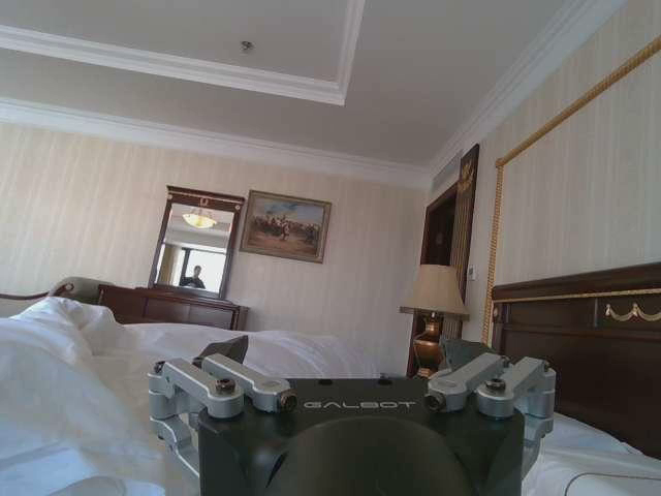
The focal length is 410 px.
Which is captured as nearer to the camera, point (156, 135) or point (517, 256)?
point (517, 256)

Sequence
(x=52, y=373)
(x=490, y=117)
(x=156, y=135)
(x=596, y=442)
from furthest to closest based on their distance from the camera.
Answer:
1. (x=156, y=135)
2. (x=490, y=117)
3. (x=596, y=442)
4. (x=52, y=373)

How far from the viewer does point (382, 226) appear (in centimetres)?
396.1

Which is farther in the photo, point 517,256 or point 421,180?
point 421,180

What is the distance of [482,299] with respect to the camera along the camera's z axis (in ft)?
7.838

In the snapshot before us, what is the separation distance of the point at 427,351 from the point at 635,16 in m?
1.872

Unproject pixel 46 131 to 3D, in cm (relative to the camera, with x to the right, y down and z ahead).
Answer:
(-273.7, -116.5, 393.1)

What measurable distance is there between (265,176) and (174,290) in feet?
4.576

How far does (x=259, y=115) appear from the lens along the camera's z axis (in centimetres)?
344.8

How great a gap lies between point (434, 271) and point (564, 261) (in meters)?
0.918

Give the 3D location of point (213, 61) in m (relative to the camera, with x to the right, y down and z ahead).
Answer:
(-0.831, -1.395, 2.967)

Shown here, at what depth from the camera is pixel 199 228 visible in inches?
150.32

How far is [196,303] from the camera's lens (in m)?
3.289

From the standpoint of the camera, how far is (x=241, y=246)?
385.4 centimetres

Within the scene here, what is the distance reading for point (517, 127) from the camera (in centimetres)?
231.3

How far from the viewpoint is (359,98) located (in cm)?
297.9

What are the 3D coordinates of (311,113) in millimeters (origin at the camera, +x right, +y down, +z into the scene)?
(-118, -1122, 3299)

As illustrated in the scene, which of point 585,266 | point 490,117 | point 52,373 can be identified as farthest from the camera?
point 490,117

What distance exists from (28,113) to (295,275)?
3084 mm

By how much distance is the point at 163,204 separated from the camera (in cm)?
388.6

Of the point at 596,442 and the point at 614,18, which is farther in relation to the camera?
the point at 614,18

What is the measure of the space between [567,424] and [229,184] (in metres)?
3.405

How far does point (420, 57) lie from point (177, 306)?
255.3 cm
